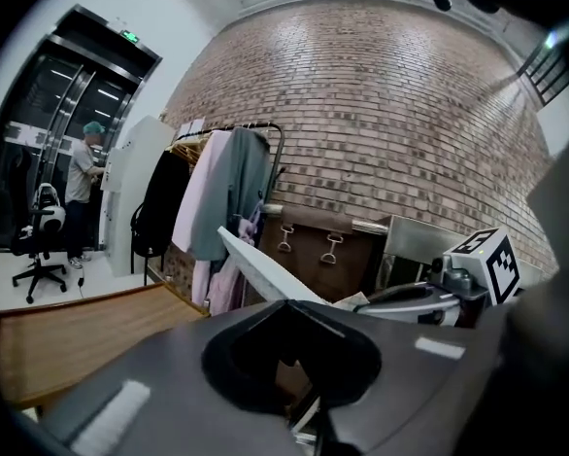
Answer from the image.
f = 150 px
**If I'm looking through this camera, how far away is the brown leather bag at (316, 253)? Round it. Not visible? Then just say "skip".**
about 32 centimeters

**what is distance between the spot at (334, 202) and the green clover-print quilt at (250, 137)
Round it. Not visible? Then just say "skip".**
skip

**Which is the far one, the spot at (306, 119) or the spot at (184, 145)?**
the spot at (306, 119)

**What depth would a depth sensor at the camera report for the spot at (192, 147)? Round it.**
about 82 centimeters

